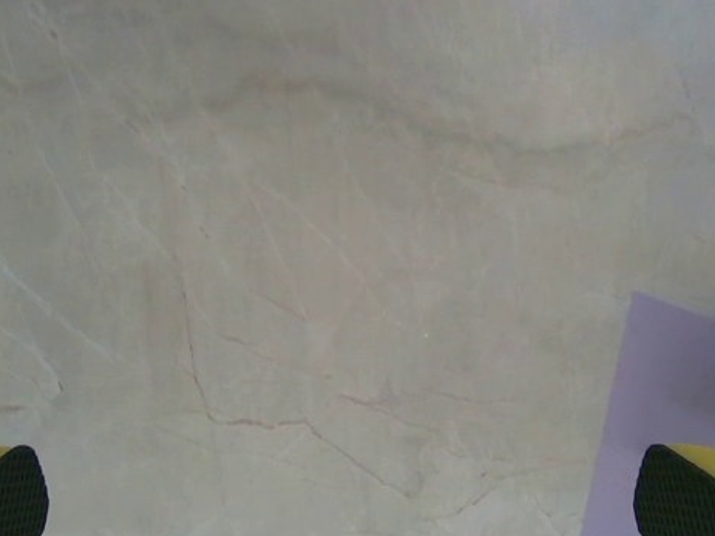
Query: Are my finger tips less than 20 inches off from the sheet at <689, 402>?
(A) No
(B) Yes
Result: (B)
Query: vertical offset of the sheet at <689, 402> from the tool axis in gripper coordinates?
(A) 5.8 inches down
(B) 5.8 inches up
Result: (A)
